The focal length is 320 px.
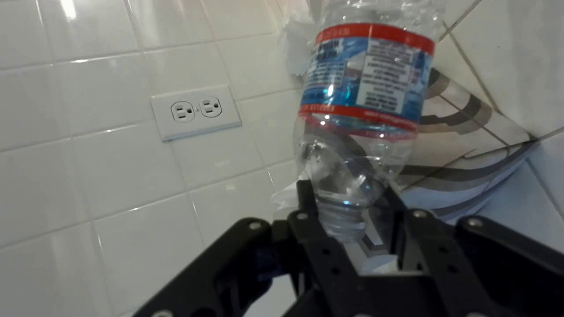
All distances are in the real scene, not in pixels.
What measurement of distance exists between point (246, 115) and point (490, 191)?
1.055 ft

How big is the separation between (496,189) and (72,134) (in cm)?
44.7

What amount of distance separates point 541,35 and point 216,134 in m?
0.351

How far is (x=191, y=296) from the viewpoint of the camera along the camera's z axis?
0.085m

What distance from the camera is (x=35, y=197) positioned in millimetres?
360

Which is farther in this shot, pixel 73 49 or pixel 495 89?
pixel 73 49

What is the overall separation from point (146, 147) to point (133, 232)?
108mm

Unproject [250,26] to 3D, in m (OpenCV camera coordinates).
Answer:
(-0.057, -0.223, 0.534)

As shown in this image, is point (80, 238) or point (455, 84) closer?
point (455, 84)

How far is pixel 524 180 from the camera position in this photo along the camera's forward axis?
245mm

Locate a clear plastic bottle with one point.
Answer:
(363, 105)

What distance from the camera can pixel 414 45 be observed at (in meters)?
0.134

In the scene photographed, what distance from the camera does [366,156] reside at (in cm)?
14.2

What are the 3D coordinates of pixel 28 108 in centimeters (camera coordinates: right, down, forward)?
(-31.4, -6.5, 39.7)

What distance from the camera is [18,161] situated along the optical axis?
37.0 centimetres

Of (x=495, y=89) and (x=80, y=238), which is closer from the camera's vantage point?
(x=495, y=89)

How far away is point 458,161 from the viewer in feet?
0.646

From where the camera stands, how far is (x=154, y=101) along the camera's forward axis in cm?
43.6
